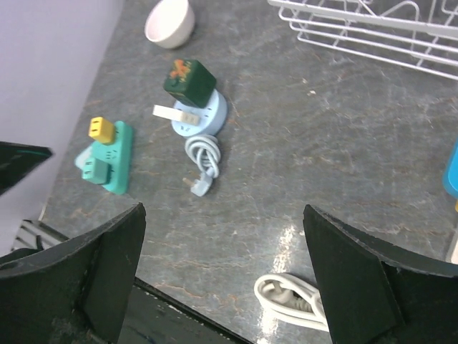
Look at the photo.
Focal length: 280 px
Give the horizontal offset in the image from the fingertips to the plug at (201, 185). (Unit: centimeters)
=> 3.7 centimeters to the left.
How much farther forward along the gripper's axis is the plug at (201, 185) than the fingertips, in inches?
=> 7.2 inches or so.
